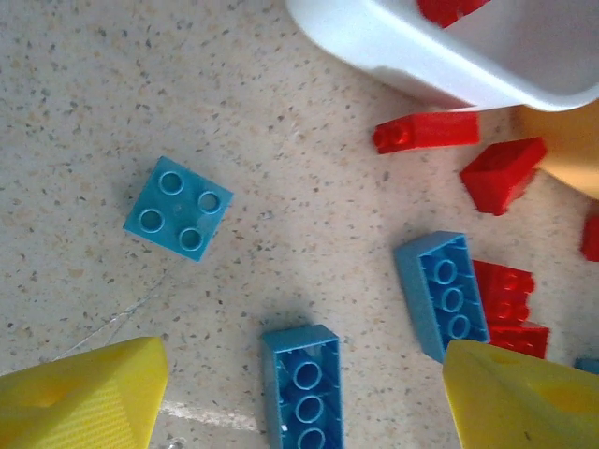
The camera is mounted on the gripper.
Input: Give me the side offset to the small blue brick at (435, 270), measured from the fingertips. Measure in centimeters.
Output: right by 6.6 cm
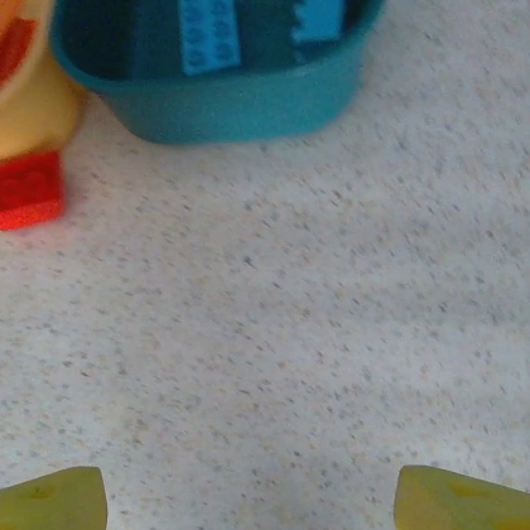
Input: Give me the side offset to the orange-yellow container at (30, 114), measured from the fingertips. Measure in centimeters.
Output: left by 11.4 cm
